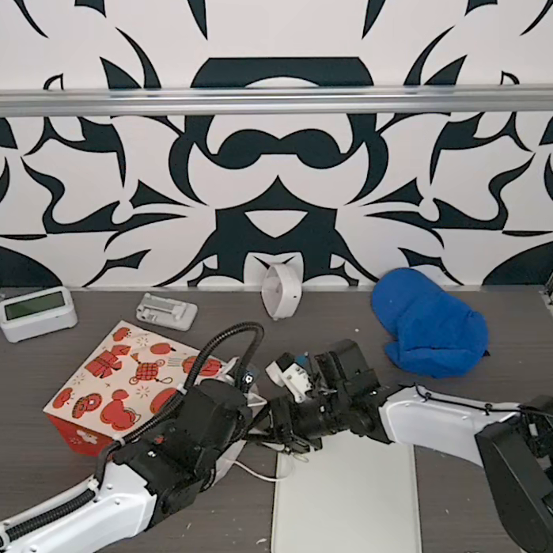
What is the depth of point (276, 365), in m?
0.93
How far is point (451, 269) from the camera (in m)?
1.25
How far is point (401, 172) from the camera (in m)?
1.08
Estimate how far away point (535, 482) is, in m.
0.54
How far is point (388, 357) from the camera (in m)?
1.11
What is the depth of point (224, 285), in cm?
128.0
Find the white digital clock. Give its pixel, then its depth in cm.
(20, 318), 112.0 cm
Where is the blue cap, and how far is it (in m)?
(423, 322), 1.122 m
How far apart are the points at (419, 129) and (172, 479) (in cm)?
75.0
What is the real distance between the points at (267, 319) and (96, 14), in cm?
58.5
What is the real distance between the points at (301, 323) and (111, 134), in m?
0.48
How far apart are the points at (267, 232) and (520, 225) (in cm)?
48.5
